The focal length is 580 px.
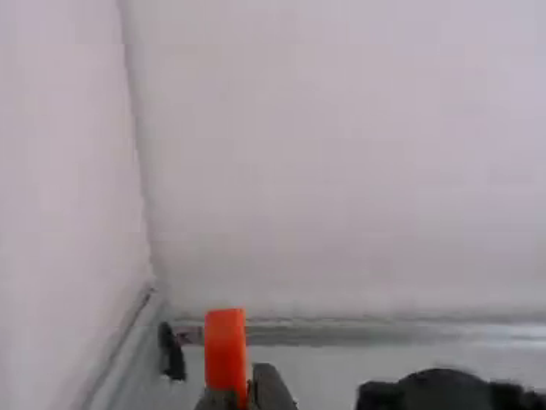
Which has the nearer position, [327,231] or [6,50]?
[6,50]

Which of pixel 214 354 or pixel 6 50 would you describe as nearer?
pixel 214 354

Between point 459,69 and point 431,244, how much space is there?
11.11 inches

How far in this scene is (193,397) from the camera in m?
0.970

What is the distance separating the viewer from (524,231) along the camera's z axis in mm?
935

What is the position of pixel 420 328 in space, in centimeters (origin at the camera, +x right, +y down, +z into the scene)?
(24.0, 20.2, 96.0)

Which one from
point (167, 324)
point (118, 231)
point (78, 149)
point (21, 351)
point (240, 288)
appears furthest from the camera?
point (240, 288)

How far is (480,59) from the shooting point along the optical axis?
0.854 m

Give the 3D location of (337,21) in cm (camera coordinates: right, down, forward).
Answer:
(9.5, -27.3, 85.1)

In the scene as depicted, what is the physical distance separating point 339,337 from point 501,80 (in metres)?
0.479

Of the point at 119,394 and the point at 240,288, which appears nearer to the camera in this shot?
the point at 119,394

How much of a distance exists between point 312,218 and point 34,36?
521mm

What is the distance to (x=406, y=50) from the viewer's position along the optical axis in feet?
2.814

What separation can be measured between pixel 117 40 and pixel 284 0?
25.9cm

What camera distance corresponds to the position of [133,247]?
0.909 m

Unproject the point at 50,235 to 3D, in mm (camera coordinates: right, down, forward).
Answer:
(-247, 34, 625)

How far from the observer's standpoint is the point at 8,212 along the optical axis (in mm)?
540

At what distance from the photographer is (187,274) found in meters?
0.999

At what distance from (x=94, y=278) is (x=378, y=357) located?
503 millimetres

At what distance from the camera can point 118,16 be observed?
86.2 centimetres

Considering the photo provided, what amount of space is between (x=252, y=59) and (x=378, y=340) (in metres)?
0.505

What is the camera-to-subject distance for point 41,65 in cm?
61.3

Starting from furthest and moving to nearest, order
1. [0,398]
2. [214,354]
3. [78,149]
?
[78,149] → [0,398] → [214,354]
